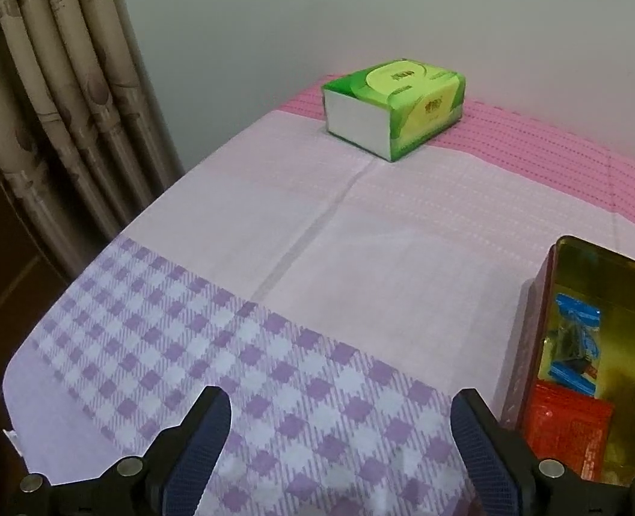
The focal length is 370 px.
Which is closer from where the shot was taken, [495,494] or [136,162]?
[495,494]

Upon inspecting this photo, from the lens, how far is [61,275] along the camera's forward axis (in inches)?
31.73

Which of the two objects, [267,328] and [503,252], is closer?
[267,328]

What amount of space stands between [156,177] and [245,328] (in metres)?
0.815

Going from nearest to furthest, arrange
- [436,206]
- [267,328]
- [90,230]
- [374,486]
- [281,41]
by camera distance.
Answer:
1. [374,486]
2. [267,328]
3. [436,206]
4. [281,41]
5. [90,230]

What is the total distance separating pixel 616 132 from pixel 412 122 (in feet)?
0.913

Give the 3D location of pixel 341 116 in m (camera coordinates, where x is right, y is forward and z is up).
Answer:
(0.023, 0.360, 0.145)

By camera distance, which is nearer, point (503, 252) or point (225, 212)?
point (503, 252)

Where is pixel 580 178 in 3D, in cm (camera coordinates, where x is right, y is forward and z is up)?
(27.5, 31.4, 9.1)

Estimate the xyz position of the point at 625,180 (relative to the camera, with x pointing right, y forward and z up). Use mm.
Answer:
(345, 306, 99)

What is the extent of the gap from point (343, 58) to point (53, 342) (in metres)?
0.514

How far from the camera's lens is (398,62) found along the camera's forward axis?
383mm

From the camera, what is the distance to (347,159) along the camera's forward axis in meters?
0.354

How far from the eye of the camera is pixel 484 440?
0.255 ft

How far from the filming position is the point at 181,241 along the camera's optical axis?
0.302m

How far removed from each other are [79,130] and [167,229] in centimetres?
59.8

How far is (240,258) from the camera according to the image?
0.279 metres

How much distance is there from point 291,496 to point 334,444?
37 mm

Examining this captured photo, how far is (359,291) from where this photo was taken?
245 millimetres

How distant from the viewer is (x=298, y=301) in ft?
0.804

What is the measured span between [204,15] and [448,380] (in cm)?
70.5

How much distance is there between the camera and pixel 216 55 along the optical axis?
2.039 ft

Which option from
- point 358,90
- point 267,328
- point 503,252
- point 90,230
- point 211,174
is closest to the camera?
point 267,328
